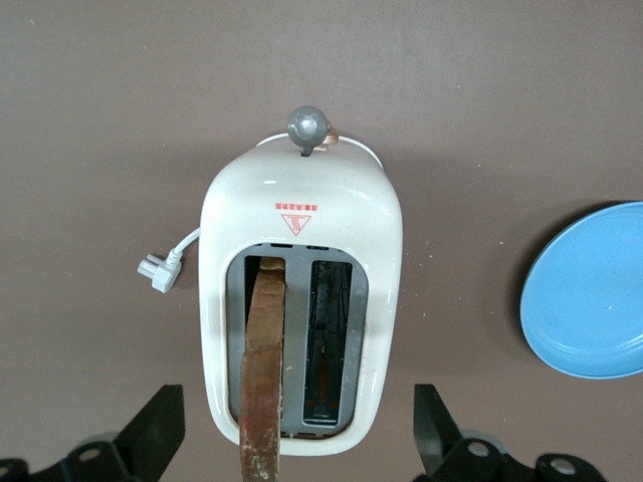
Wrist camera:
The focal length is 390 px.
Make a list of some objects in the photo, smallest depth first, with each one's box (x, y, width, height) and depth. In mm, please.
1. white toaster: [199, 134, 204, 322], 226 mm
2. blue plate: [520, 202, 123, 177], 416 mm

